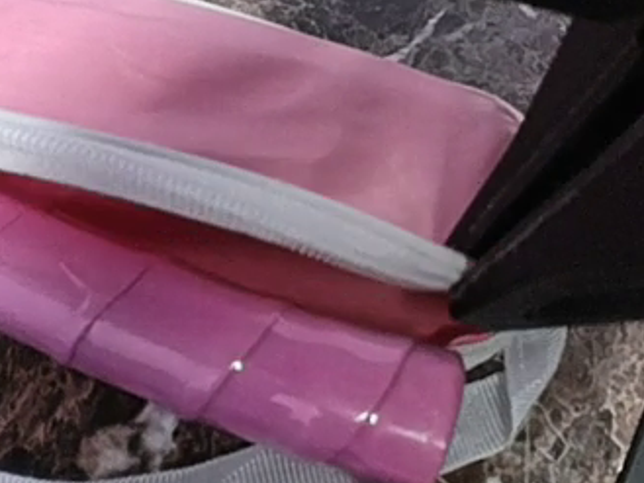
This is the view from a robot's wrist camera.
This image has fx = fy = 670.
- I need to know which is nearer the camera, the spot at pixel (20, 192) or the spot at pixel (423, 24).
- The spot at pixel (20, 192).
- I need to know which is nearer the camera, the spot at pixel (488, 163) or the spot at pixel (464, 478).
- The spot at pixel (464, 478).
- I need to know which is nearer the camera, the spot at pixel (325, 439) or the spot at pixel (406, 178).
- The spot at pixel (325, 439).
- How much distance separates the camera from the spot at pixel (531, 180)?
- 10.7 cm.
